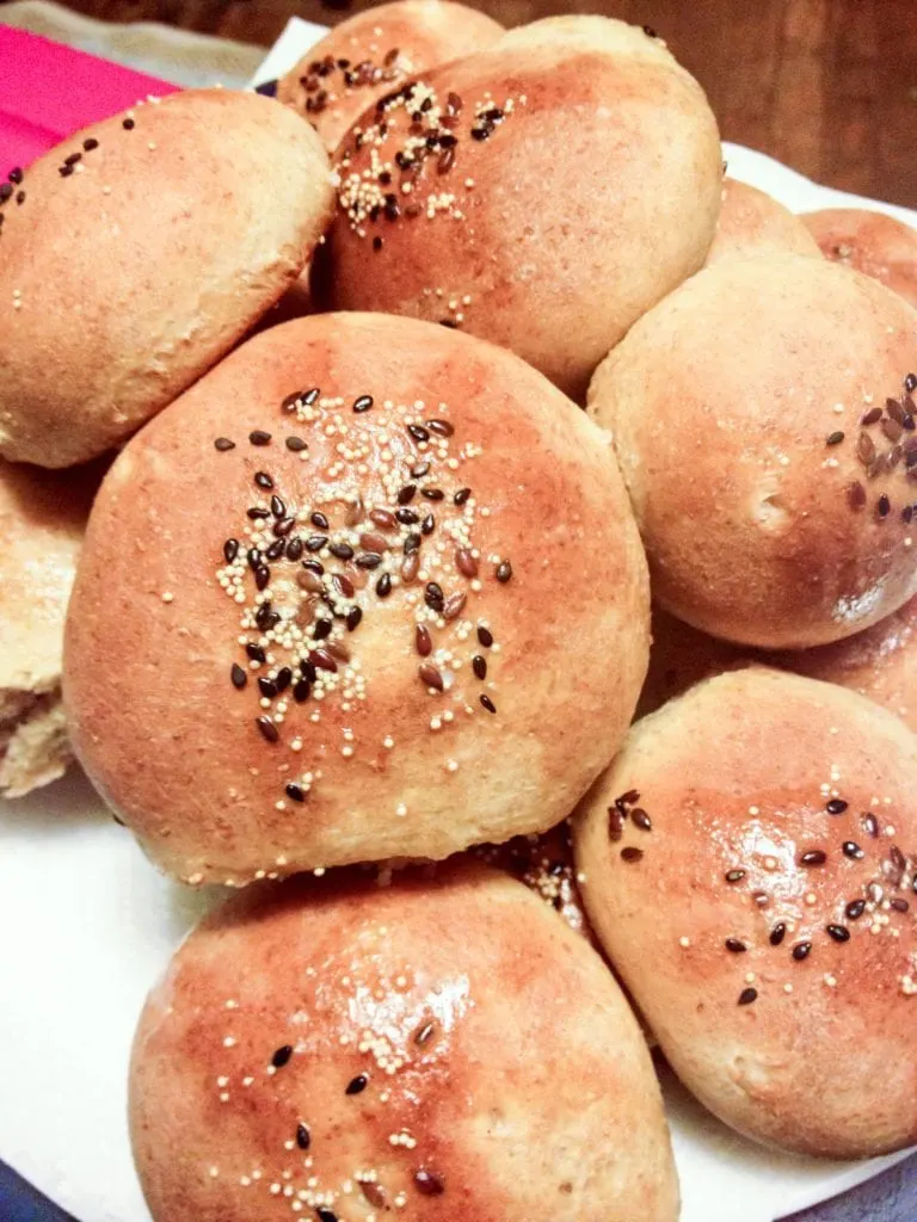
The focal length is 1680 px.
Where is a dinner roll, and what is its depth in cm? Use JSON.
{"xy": [354, 608], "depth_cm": 23.7}
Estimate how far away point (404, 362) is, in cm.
25.0
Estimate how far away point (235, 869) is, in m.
0.244
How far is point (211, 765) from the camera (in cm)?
23.8
